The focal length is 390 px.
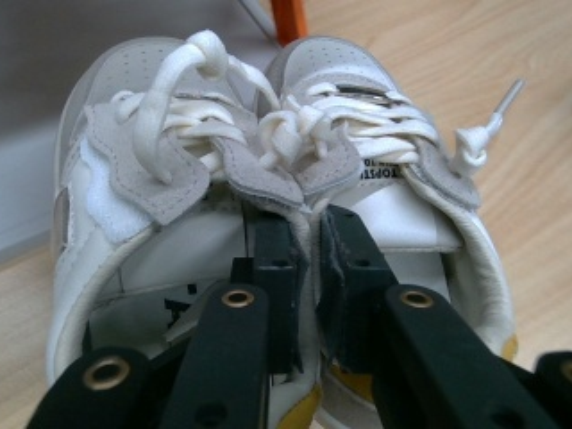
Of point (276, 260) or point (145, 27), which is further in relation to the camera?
point (145, 27)

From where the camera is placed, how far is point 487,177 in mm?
259

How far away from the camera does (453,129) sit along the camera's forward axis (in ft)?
0.897

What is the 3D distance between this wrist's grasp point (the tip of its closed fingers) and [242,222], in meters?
0.023

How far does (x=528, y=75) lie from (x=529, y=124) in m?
0.049

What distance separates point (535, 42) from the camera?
326 millimetres

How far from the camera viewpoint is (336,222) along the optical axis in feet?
0.306

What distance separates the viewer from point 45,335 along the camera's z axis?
0.602 feet

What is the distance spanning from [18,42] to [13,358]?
200 mm

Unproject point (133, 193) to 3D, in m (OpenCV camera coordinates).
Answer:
(-0.034, -0.005, 0.084)

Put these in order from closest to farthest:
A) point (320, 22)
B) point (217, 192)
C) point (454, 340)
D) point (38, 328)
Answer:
point (454, 340)
point (217, 192)
point (38, 328)
point (320, 22)

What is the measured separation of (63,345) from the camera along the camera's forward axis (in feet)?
0.260

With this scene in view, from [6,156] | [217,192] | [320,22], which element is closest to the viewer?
[217,192]

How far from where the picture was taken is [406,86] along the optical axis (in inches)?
11.20

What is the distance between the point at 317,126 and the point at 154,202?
0.151ft

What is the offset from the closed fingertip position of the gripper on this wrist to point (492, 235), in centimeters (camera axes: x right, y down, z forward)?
(12.2, 0.5, 12.8)

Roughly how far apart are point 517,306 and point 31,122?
302mm

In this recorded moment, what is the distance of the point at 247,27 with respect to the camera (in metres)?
0.274

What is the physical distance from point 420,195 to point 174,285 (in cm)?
7.1

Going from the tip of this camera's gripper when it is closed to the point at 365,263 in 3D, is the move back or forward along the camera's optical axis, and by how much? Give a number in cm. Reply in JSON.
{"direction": "back", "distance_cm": 3.4}

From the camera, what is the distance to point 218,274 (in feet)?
0.315

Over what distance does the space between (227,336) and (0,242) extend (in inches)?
7.34

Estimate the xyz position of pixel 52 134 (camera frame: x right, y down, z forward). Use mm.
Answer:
(-137, -47, 221)

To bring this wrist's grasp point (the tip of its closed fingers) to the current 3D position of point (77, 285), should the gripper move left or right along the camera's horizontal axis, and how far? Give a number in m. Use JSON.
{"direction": "left", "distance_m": 0.048}

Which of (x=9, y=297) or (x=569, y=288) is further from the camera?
(x=569, y=288)

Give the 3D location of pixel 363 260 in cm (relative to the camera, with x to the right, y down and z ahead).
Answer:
(1.6, 0.9, 8.0)

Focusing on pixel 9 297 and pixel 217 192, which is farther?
pixel 9 297
